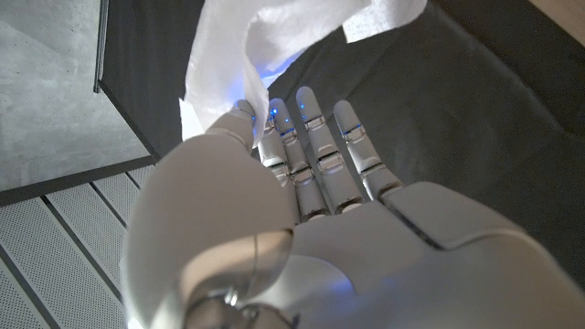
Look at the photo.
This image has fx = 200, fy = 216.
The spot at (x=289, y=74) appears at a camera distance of 18.2 inches.
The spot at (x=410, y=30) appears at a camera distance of 14.1 inches.
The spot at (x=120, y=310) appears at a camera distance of 39.8 inches.
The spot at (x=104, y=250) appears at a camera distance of 43.0 inches.
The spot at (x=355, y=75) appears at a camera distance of 16.0 inches.
